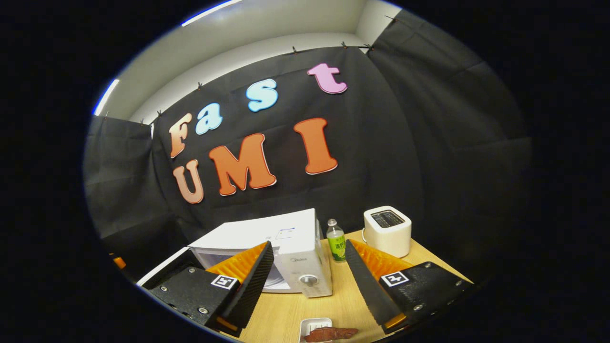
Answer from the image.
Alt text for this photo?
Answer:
A fisheye view of a gripper reaching over a wooden table with kitchen items, in front of a black curtain with colourful letters reading "Fast UMI".
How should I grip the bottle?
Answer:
Close the jaws gently around its middle and keep it upright as you lift.
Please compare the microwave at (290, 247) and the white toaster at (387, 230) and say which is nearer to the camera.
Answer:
microwave
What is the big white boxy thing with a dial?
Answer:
It looks like a microwave.
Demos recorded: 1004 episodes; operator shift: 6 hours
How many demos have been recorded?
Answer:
1004 episodes have been recorded.
